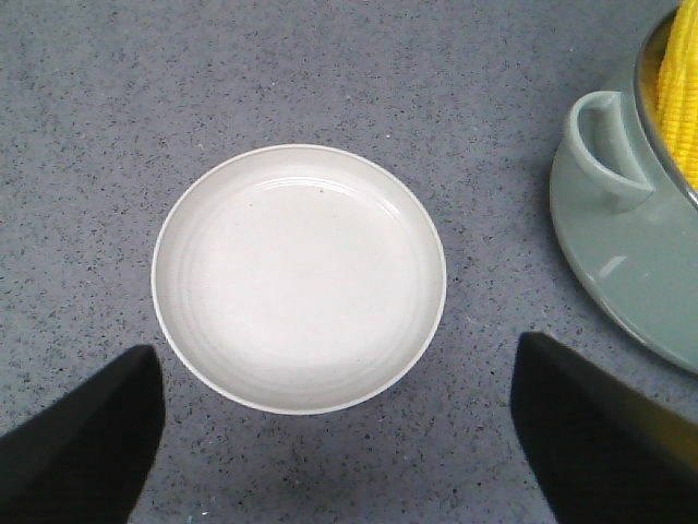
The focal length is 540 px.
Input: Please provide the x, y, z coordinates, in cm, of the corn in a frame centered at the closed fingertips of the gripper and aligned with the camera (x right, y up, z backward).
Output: (19.7, 12.0, -19.6)
